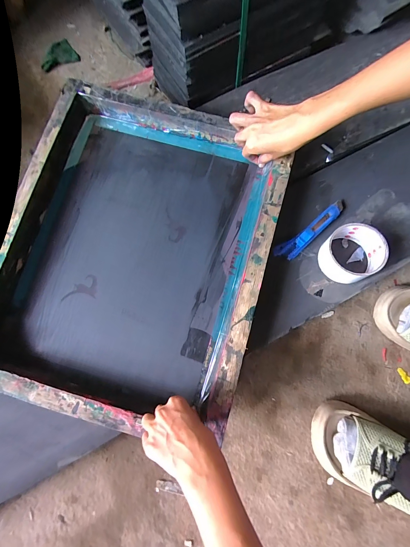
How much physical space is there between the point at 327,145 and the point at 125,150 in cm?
35.6

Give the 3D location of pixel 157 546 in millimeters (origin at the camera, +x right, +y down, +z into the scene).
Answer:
(-72, 420, 395)

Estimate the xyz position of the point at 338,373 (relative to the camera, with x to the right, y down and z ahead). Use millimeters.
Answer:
(229, 171, 439)

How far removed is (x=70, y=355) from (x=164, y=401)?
16.3 centimetres

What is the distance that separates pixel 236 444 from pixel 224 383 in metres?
0.15

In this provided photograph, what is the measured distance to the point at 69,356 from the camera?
0.40 m

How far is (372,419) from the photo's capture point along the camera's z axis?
40.6cm

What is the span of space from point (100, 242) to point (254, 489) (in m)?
0.47

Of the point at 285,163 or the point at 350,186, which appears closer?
the point at 285,163

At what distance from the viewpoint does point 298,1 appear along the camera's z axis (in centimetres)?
43.0

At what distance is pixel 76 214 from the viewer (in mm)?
443

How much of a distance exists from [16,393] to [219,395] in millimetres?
283

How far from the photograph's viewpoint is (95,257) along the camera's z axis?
0.43 meters

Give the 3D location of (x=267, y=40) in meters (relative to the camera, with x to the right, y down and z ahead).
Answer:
(0.112, -0.417, 0.459)

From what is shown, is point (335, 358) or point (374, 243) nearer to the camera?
point (374, 243)

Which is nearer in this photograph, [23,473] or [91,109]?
[23,473]

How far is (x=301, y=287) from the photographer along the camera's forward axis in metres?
0.42

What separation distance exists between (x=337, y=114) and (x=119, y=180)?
33.8 centimetres

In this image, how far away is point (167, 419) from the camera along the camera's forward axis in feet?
0.99

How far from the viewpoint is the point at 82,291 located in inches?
16.50

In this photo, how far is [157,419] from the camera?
0.31 meters
